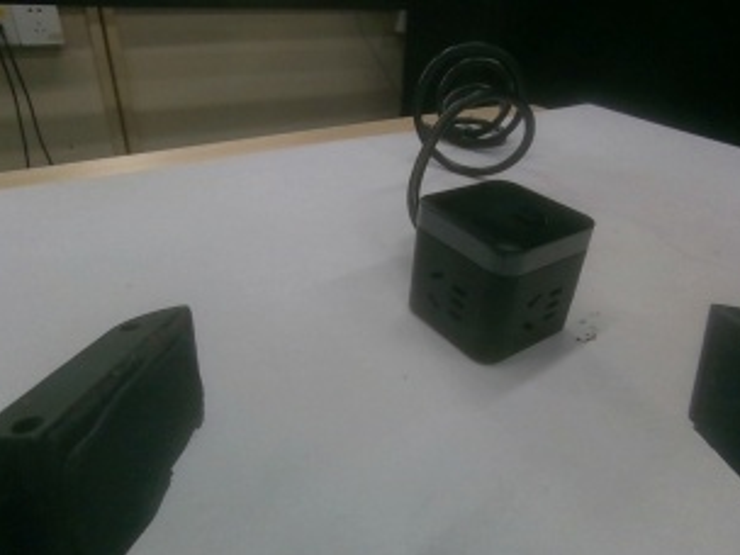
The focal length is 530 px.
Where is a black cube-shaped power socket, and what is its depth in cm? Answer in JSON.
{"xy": [500, 249], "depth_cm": 20.1}
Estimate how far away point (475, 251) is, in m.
0.210
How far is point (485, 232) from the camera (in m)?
0.208
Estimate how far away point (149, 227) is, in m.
0.311
